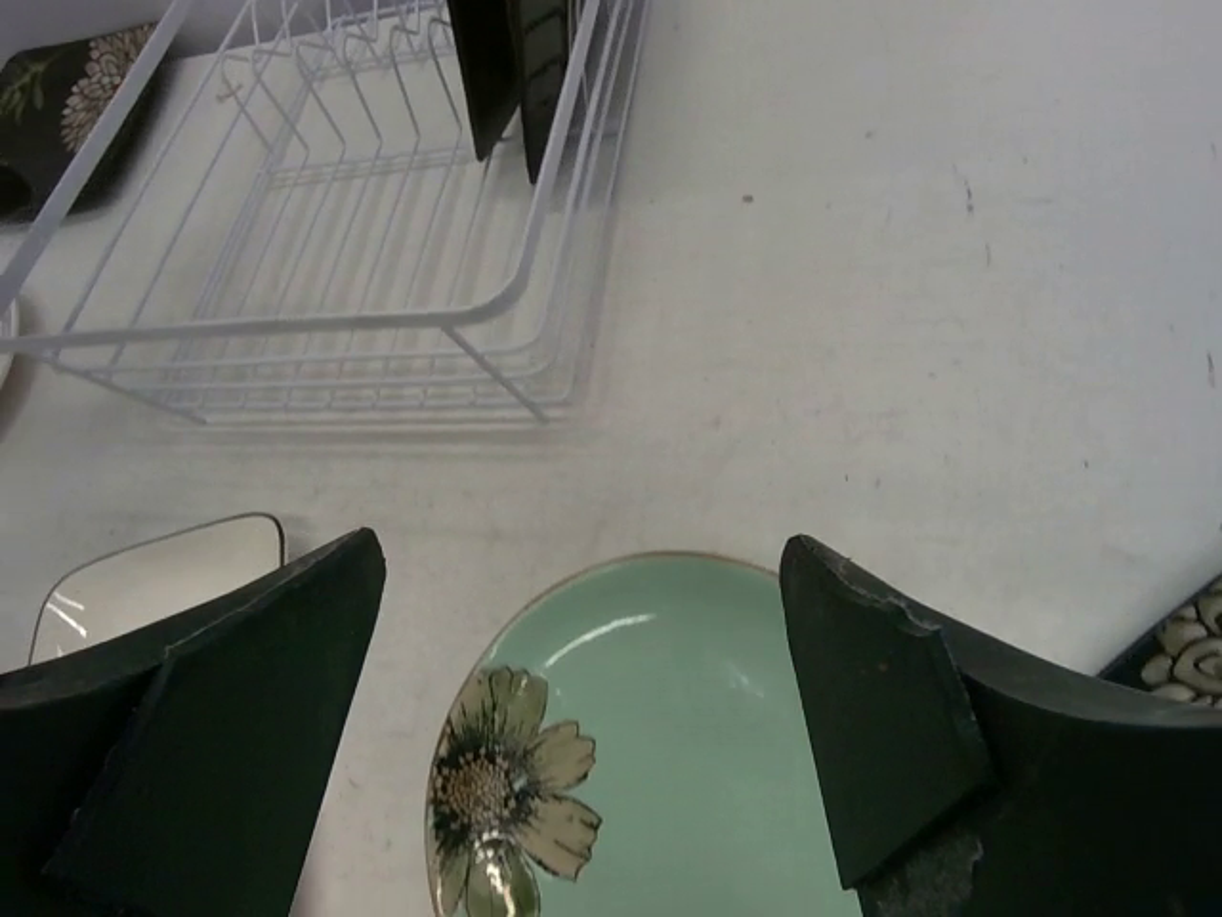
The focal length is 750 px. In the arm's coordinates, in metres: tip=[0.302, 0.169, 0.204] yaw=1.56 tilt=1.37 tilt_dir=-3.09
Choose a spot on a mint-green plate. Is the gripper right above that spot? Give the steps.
Mint-green plate: pixel (625, 768)
Spot straight below the gripper: (734, 706)
Gap right in the picture ~ -0.045 m
Gap up in the picture ~ -0.023 m
Picture right, in the arm's axes = (cos(yaw), sin(yaw)) = (cos(1.56), sin(1.56)) = (0.011, 1.000)
Picture up, in the arm's axes = (-sin(yaw), cos(yaw)) = (-1.000, 0.011)
Move = gap right * picture right + gap up * picture up = -0.045 * (0.011, 1.000) + (-0.023) * (-1.000, 0.011) = (0.023, -0.045) m
New position = tip + move = (0.302, 0.169) + (0.023, -0.045) = (0.325, 0.124) m
Distance to move = sqrt(0.023**2 + (-0.045)**2) = 0.051 m
Lined up (within 0.02 m)? 0.051 >= 0.02, so no
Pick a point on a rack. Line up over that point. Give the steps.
Rack: pixel (316, 258)
Spot straight below the gripper: (734, 706)
Gap right in the picture ~ -0.255 m
Gap up in the picture ~ 0.295 m
Picture right, in the arm's axes = (cos(yaw), sin(yaw)) = (cos(1.56), sin(1.56)) = (0.011, 1.000)
Picture up, in the arm's axes = (-sin(yaw), cos(yaw)) = (-1.000, 0.011)
Move = gap right * picture right + gap up * picture up = -0.255 * (0.011, 1.000) + 0.295 * (-1.000, 0.011) = (-0.298, -0.252) m
New position = tip + move = (0.302, 0.169) + (-0.298, -0.252) = (0.004, -0.083) m
Distance to move = sqrt((-0.298)**2 + (-0.252)**2) = 0.390 m
Already lined up (within 0.02 m)? 0.390 >= 0.02, so no
